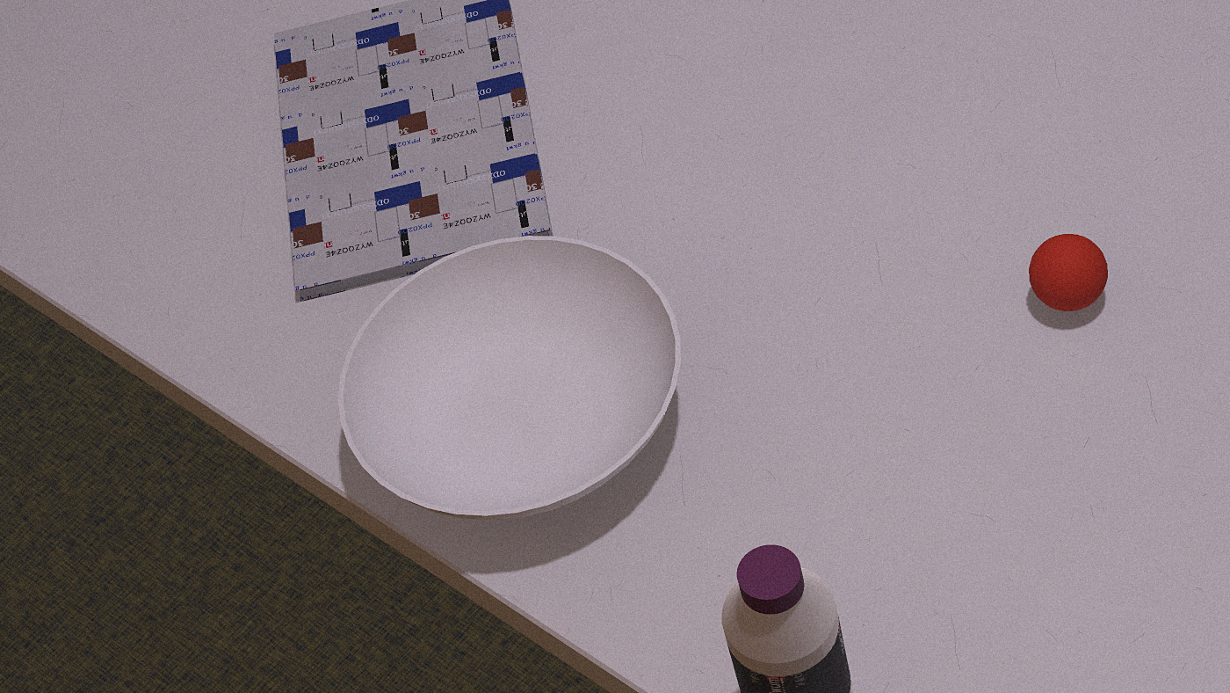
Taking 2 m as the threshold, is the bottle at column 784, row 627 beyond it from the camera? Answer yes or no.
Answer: no
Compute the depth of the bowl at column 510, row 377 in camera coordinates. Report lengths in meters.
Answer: I'd estimate 1.31 m.
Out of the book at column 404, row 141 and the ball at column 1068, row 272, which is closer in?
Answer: I'd say the ball.
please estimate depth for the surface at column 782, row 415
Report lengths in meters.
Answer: Maybe 1.26 m.
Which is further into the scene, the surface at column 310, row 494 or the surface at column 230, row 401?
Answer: It's the surface at column 310, row 494.
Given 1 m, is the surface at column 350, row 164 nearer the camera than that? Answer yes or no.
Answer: no
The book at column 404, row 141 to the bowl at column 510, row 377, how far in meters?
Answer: 0.20 m
